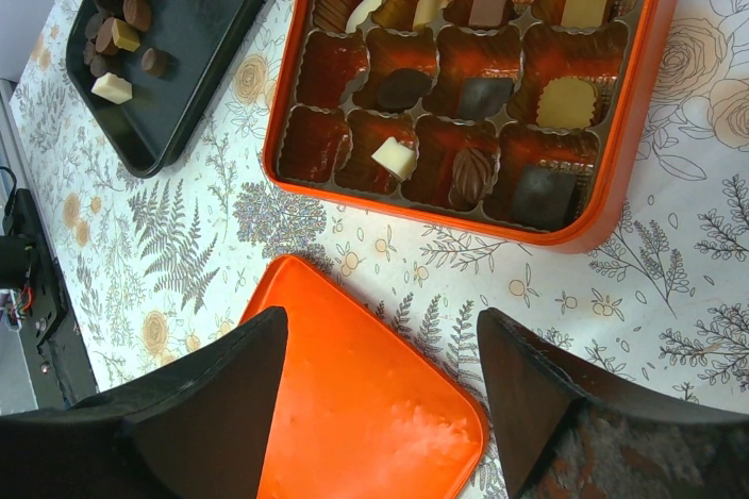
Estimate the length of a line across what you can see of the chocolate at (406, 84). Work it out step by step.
Real size ≈ 2.9 cm
Opposite edges: (380, 107), (421, 72)
Apparent size = √((421 − 380)² + (107 − 72)²) = 54 px
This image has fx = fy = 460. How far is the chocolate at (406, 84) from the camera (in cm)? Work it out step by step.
Depth = focal length × real size ÷ apparent size = 460 × 2.9 ÷ 54 = 24.7 cm
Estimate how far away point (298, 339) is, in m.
0.315
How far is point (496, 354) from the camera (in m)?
0.123
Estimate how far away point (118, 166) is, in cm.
46.5
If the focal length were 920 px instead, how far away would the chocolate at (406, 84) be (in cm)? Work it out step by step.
Depth = focal length × real size ÷ apparent size = 920 × 2.9 ÷ 54 = 49.4 cm
